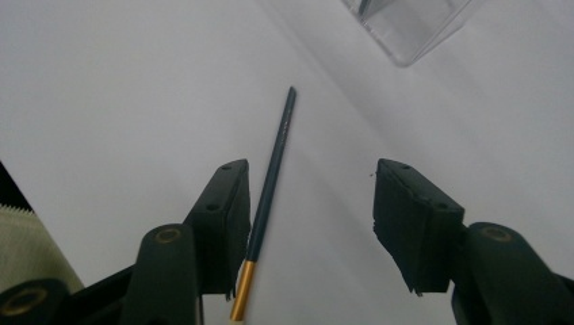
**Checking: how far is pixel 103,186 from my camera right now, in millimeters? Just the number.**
184

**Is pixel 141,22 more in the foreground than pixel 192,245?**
No.

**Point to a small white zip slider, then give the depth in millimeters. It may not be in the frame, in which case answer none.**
none

